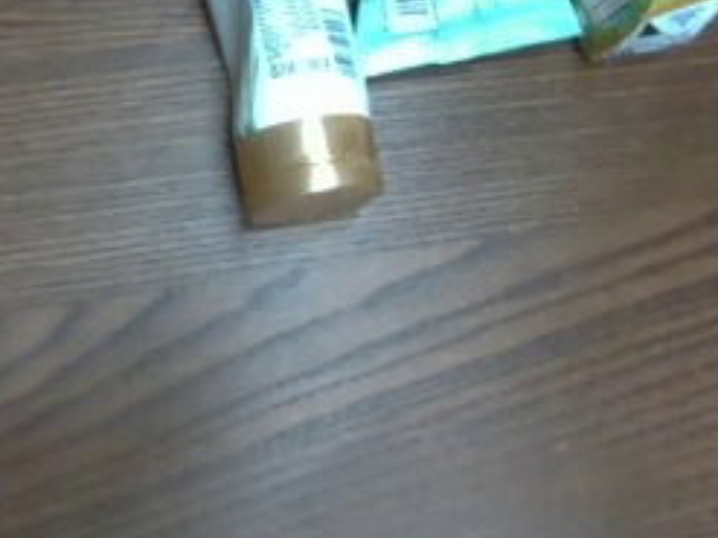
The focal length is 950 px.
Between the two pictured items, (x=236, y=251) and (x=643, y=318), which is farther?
(x=643, y=318)

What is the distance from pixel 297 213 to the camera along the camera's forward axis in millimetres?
328

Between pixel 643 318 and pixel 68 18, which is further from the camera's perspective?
pixel 643 318

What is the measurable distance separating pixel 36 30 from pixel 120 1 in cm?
3.3

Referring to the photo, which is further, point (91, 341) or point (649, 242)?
point (649, 242)

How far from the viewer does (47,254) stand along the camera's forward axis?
0.34 metres

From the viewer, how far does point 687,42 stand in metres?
0.38

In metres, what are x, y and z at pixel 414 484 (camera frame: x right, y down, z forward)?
(0.020, 0.078, 0.351)

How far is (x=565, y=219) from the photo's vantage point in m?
0.37

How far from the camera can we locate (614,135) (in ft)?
1.23

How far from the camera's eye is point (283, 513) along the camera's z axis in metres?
0.34

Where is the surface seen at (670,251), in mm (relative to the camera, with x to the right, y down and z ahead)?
(120, -7, 374)

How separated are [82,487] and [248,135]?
0.450ft

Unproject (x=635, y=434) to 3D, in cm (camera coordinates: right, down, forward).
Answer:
(10.4, 6.2, 36.6)

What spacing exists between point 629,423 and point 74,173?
227mm

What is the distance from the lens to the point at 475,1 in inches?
13.51

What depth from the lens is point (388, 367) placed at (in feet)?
1.16

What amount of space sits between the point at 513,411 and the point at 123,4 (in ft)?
0.69

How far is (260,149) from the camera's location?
12.17 inches

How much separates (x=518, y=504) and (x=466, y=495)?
0.02 metres

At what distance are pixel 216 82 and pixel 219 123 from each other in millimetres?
16
